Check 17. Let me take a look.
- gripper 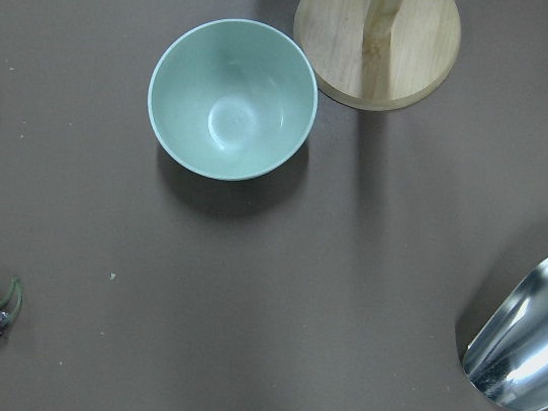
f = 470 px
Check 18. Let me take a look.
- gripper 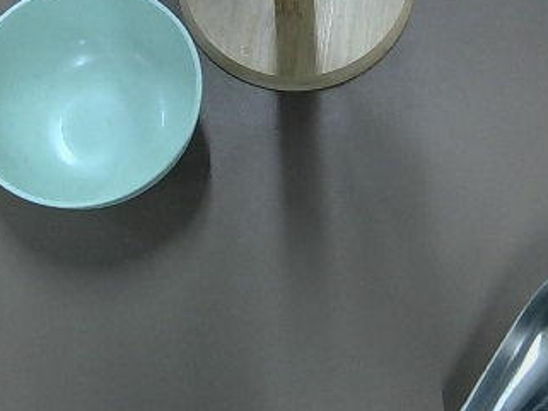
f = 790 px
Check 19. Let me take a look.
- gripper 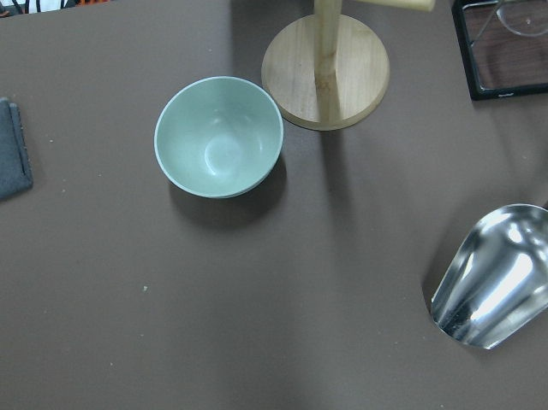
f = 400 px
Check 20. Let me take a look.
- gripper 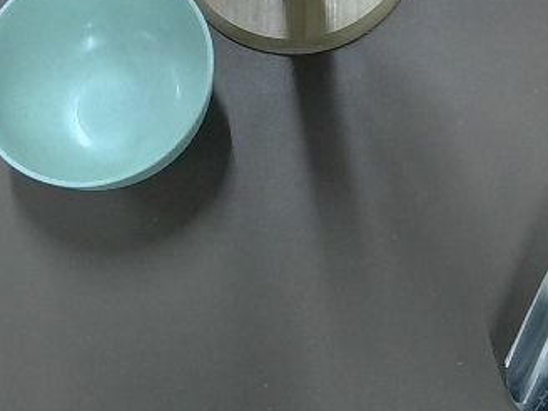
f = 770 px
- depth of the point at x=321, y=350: 42.7 cm.
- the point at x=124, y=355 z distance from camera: 43.7 cm.
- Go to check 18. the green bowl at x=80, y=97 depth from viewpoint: 48.0 cm.
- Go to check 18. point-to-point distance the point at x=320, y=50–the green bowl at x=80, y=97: 14.9 cm.
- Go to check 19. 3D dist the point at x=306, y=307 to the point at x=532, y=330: 22.3 cm.
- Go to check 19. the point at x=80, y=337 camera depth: 42.4 cm.
